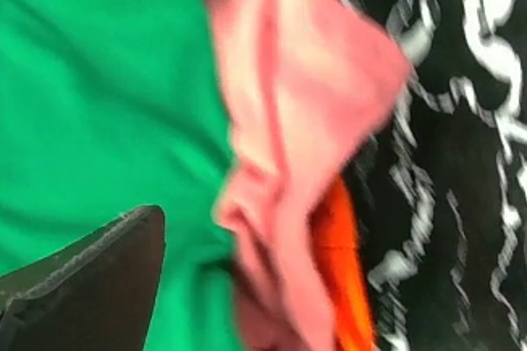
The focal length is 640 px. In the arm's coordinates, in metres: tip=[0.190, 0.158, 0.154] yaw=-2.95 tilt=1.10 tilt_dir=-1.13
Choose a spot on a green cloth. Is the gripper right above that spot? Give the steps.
Green cloth: at (21, 93)
Spot straight below the gripper: (490, 234)
Offset right in the image: about -0.151 m
Offset up in the image: about 0.055 m
Image right, in the arm's axes = (cos(yaw), sin(yaw)) = (cos(-2.95), sin(-2.95)) = (-0.982, -0.190)
Image up, in the arm's axes = (-sin(yaw), cos(yaw)) = (0.190, -0.982)
Move = offset right * image right + offset up * image up = -0.151 * (-0.982, -0.190) + 0.055 * (0.190, -0.982) = (0.159, -0.025) m
Goal = tip + move = (0.190, 0.158) + (0.159, -0.025) = (0.349, 0.133) m
Distance to move = sqrt(0.159^2 + (-0.025)^2) = 0.161 m
Lined up (within 0.02 m)? 0.161 >= 0.02, so no
